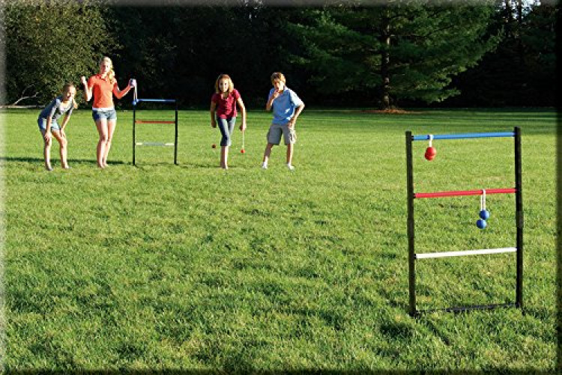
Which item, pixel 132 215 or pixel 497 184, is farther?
pixel 497 184

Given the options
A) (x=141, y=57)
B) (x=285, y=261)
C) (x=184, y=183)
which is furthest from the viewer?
(x=141, y=57)

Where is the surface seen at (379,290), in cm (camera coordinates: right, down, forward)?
(77, 81, 550)

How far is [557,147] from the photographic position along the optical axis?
60.4ft

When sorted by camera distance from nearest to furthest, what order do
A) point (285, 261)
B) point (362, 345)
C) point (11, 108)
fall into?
point (362, 345)
point (285, 261)
point (11, 108)

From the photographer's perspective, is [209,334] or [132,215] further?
[132,215]

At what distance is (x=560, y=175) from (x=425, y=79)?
104 ft

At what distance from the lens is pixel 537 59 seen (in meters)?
54.7

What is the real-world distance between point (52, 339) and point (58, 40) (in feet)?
122

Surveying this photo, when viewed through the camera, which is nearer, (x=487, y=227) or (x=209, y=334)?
(x=209, y=334)

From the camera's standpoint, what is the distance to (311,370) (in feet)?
13.1

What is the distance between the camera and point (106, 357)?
418 cm

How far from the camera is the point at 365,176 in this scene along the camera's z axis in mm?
12406

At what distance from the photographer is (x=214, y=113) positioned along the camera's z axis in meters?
13.3

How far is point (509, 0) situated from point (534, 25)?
116 inches

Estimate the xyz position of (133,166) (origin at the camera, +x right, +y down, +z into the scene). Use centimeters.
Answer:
(-282, -40, 1341)

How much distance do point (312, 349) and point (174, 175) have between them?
828 centimetres

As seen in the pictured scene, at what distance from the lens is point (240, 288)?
5.53 metres

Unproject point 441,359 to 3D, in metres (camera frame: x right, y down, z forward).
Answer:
(0.95, 1.02, 4.15)

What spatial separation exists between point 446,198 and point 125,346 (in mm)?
6419

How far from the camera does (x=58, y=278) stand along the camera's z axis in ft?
19.0

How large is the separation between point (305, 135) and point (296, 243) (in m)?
15.8

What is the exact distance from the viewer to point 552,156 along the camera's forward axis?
16031 millimetres
